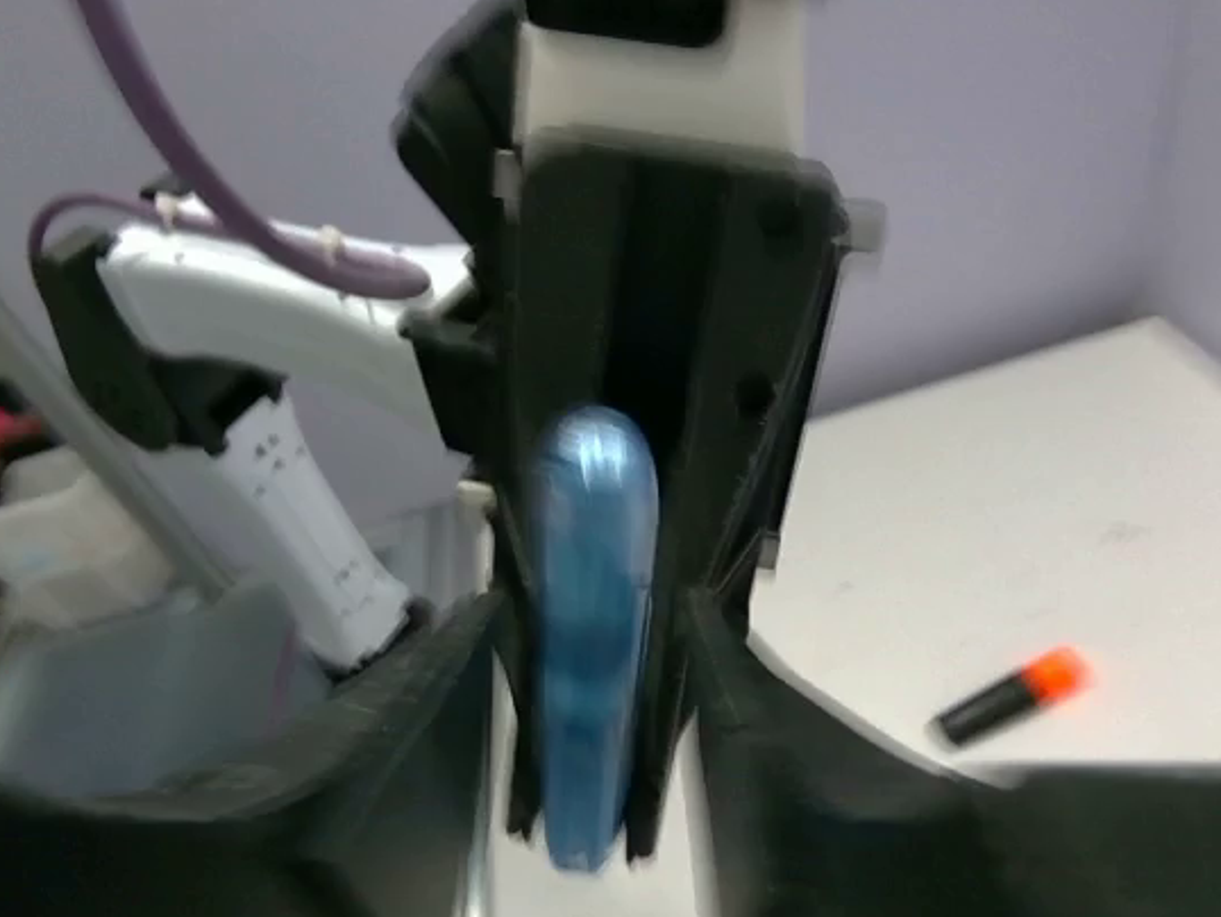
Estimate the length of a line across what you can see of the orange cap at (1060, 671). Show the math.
Real size ≈ 4.0 cm
Opposite edges: (1031, 690), (1081, 659)
Size in the image = sqrt((1081 - 1031)^2 + (690 - 659)^2) = 59 px
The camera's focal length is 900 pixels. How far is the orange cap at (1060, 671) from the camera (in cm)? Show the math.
Depth = focal length * real size / size in the image = 900 * 4.0 / 59 = 61.0 cm
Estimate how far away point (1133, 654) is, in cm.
60.7
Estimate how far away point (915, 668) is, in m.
0.65
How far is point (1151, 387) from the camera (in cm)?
78.8
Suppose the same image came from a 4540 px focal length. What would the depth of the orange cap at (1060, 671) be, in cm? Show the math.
Depth = focal length * real size / size in the image = 4540 * 4.0 / 59 = 307.8 cm
